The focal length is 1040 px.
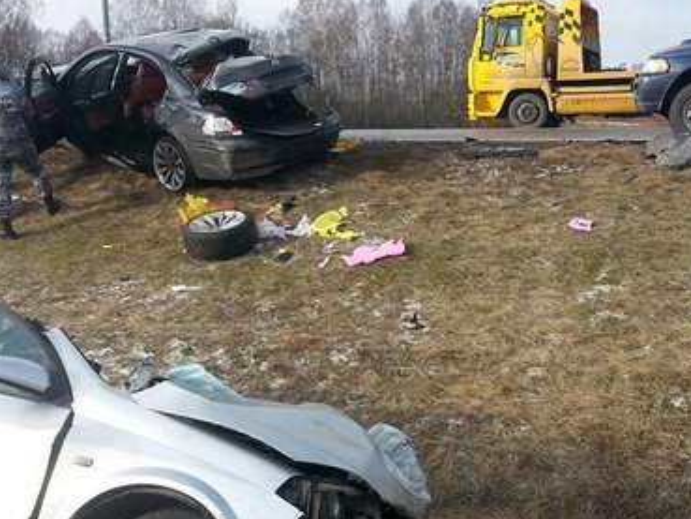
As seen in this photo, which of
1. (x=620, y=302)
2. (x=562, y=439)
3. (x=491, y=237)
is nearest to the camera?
(x=562, y=439)

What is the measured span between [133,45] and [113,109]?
845 mm

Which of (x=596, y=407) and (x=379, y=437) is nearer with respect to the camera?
(x=379, y=437)

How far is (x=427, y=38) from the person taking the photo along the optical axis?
6288 cm

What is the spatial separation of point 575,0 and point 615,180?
39.0 ft

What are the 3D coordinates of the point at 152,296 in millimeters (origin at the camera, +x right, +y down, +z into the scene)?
(-1766, 350, 9672)

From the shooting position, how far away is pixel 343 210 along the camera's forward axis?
1098 cm

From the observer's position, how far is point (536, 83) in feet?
70.3

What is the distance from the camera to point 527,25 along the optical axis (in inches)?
837

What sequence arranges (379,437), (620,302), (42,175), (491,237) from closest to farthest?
(379,437), (620,302), (491,237), (42,175)

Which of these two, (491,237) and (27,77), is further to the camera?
(27,77)

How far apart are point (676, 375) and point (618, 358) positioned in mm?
478

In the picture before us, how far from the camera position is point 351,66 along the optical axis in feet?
204

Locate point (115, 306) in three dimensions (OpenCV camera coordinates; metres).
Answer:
(-2.09, 0.43, 9.59)

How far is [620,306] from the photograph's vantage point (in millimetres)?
8183

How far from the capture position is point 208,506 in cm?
363

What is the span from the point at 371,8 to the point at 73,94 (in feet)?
181

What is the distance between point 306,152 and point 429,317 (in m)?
4.01

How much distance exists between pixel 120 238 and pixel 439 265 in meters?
3.67

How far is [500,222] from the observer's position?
10.3m

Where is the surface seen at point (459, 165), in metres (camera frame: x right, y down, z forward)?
(1.34, -1.09, 12.15)

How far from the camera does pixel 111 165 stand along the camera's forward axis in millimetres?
13247

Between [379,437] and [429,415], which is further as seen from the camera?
[429,415]
